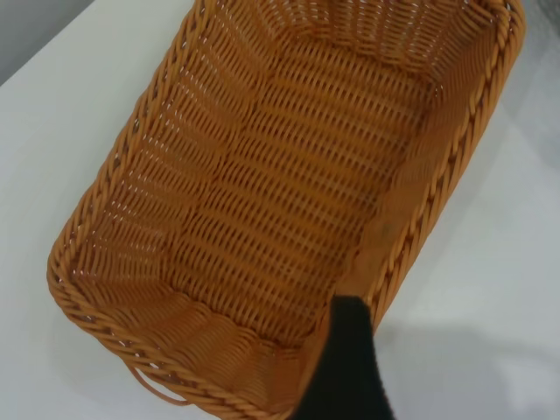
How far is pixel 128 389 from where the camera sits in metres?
0.41

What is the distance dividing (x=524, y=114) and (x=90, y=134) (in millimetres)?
350

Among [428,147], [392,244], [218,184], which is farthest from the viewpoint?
[218,184]

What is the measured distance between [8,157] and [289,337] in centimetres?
30.0

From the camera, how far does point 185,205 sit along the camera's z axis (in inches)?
16.11

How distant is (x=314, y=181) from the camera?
397 mm

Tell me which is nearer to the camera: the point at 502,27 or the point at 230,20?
the point at 502,27

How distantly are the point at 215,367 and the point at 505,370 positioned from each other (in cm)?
19.3

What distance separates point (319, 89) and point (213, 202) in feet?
0.39

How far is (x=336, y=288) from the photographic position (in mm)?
373

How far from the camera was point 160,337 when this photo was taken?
32.9 centimetres

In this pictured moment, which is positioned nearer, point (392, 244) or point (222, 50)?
point (392, 244)

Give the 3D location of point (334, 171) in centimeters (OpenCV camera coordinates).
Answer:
(3.6, -3.3, 39.5)

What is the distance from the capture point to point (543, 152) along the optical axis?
1.273 feet

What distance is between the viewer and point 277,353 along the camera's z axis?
14.45 inches

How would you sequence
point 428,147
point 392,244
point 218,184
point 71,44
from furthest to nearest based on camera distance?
1. point 71,44
2. point 218,184
3. point 428,147
4. point 392,244

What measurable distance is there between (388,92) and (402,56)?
0.03m

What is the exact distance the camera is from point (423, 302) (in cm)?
38.2

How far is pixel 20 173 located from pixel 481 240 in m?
0.38

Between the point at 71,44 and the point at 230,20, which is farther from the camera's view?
the point at 71,44

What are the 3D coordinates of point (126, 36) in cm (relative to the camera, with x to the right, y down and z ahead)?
(-14.2, -16.1, 48.1)

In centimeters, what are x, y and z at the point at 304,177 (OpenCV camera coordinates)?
(1.4, -3.0, 40.2)

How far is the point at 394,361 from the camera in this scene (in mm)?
377
